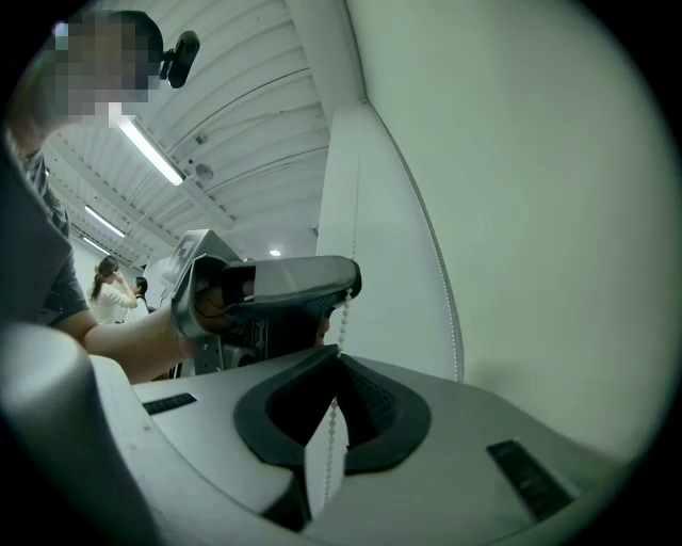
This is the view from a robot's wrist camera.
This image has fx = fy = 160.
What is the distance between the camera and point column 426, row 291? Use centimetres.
22.9 centimetres.
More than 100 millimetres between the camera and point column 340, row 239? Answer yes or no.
Yes.
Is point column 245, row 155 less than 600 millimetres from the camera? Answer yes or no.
No.
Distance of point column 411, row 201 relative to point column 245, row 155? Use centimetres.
174.3 centimetres.
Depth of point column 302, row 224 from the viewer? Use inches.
75.4 inches.
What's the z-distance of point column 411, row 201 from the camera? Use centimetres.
30.6 centimetres.
